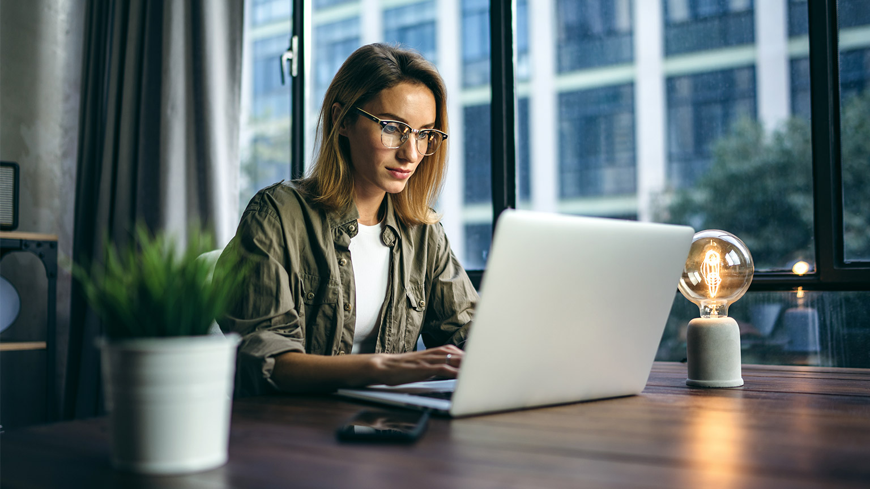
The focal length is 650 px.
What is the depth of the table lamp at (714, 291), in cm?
114.5
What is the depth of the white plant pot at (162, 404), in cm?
53.6
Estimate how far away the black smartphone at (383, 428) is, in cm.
68.2
